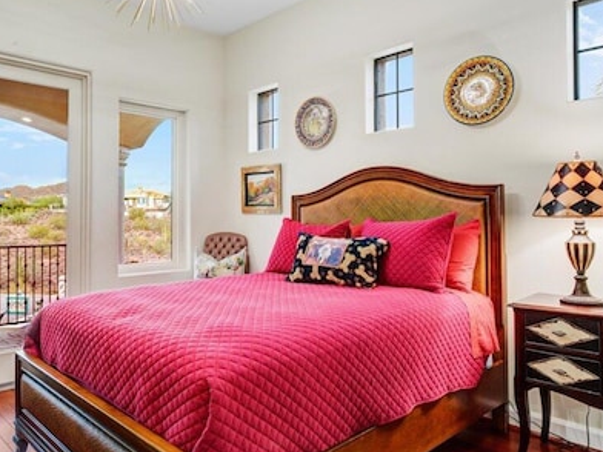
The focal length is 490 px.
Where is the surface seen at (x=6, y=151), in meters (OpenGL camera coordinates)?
(-2.15, 0.54, -3.29)

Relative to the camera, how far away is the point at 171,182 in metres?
4.42

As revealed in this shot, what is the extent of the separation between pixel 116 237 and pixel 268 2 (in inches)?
91.1

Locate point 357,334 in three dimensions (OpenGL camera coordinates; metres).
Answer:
(0.20, -0.40, -1.85)

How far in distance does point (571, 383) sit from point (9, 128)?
147 inches

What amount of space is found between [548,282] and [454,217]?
59 cm

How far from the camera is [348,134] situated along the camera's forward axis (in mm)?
3720

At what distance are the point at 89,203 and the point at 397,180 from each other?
90.7 inches

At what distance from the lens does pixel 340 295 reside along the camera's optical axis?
240cm

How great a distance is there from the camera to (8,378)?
325cm

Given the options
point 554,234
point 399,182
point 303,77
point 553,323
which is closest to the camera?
point 553,323

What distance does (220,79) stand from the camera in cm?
468

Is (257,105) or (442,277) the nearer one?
(442,277)

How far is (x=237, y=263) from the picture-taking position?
167 inches

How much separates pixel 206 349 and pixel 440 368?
121cm

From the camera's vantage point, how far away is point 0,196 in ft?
10.7

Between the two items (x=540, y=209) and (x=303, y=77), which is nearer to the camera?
(x=540, y=209)

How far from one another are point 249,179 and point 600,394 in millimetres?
3024

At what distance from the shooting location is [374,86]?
145 inches

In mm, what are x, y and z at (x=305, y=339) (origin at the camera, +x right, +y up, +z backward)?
(5, -383, -1669)

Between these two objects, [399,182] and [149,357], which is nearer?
[149,357]

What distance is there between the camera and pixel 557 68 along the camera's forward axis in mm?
2768

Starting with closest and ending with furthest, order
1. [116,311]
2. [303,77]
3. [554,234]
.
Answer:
[116,311] → [554,234] → [303,77]
